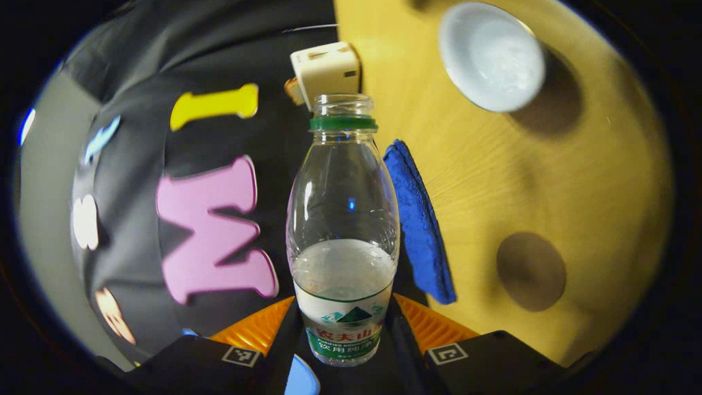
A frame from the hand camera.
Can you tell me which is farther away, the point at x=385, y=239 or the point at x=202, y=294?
point at x=202, y=294

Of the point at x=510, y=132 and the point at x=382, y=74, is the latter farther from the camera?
yes

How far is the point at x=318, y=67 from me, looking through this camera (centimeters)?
39

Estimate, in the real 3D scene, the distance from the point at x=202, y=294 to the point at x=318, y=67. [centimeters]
61

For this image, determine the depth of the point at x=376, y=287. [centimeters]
10

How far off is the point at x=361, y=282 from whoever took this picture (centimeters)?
10

